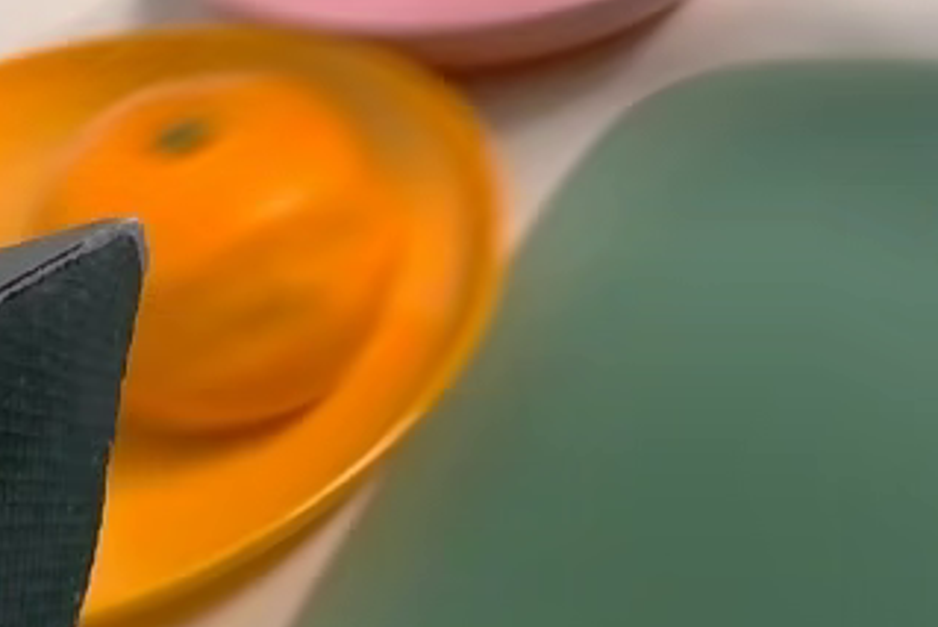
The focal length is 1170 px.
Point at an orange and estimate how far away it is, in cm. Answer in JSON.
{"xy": [257, 195], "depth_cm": 23.2}
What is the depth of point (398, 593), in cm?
21.2
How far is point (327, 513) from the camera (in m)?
0.226
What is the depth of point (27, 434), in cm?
7.7
